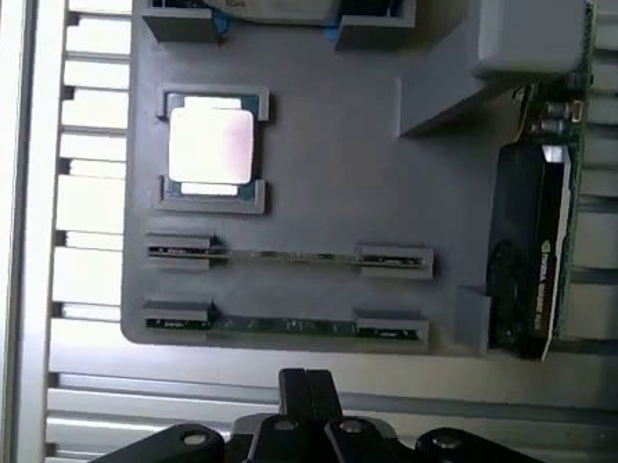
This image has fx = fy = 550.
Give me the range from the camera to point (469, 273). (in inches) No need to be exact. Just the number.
12
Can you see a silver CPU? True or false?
true
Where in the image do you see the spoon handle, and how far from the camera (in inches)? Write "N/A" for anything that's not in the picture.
N/A
